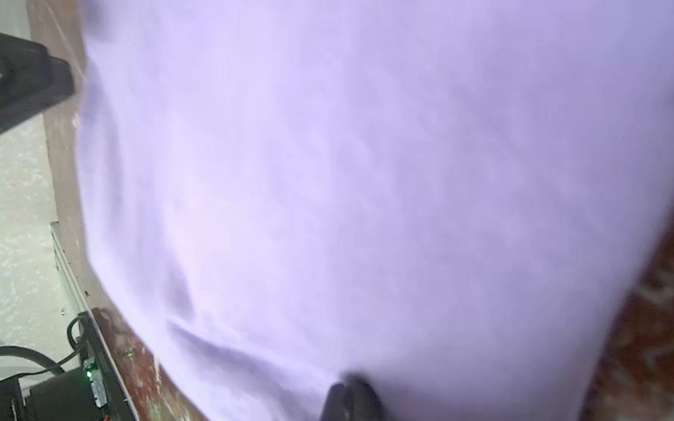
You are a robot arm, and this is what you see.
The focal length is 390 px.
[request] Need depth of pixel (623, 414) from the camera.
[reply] roughly 6.9 cm
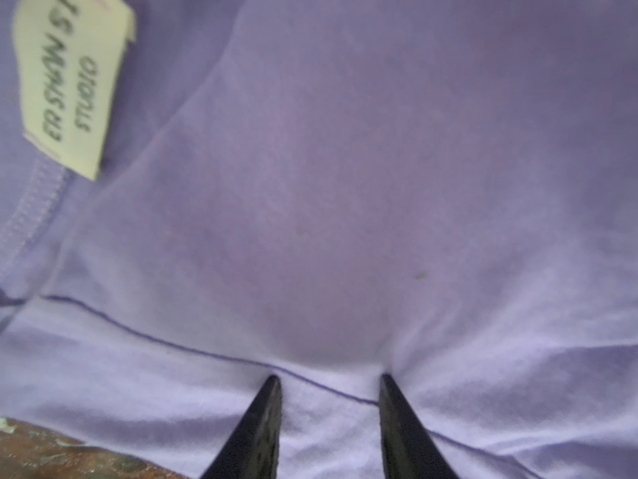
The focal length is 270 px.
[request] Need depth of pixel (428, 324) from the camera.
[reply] roughly 8.2 cm
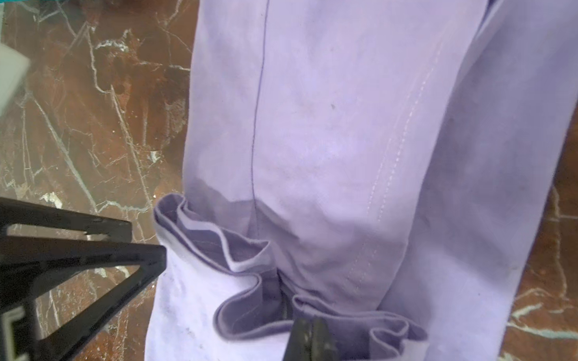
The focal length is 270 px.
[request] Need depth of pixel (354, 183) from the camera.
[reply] roughly 13.8 cm
